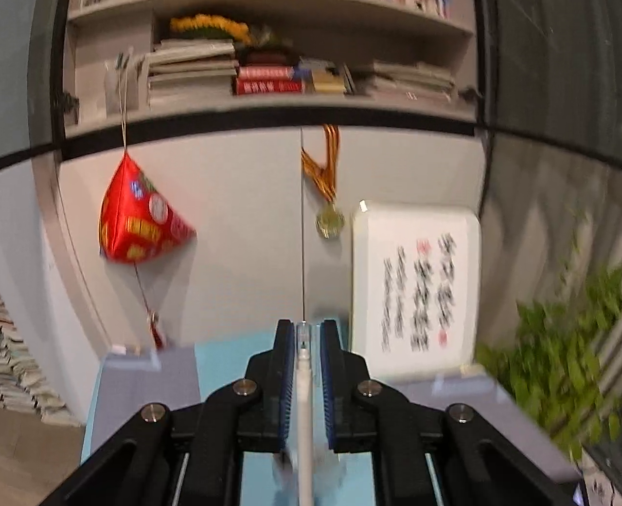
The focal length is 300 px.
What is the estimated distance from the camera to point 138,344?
0.634m

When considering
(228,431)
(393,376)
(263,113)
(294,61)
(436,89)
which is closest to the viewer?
(228,431)

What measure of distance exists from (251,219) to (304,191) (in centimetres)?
12.2

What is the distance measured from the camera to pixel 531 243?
26.29 inches

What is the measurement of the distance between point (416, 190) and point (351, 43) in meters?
0.484

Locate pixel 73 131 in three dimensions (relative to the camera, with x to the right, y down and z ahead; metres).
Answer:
(-0.471, -0.242, 0.415)

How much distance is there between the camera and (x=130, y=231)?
394 millimetres

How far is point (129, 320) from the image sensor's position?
0.601m

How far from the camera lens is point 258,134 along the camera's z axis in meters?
0.530

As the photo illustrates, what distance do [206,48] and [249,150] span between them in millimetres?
245

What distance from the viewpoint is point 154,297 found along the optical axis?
599 mm

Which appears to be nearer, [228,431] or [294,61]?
[228,431]

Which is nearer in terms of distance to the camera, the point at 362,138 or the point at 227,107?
the point at 227,107

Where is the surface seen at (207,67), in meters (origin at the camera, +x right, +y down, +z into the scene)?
(-0.206, -0.369, 0.487)

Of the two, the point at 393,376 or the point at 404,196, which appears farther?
the point at 404,196

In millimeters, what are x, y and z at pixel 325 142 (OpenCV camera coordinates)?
(28, -222, 574)

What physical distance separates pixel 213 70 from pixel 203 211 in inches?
11.40

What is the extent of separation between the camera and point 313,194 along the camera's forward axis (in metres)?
0.615

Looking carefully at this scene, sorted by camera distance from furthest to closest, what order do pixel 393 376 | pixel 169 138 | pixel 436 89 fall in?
1. pixel 436 89
2. pixel 169 138
3. pixel 393 376

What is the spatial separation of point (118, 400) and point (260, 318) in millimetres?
420

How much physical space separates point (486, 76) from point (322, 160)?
21.14 inches

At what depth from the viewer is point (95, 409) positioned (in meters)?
0.294

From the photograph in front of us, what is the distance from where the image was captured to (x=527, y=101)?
1.797 feet
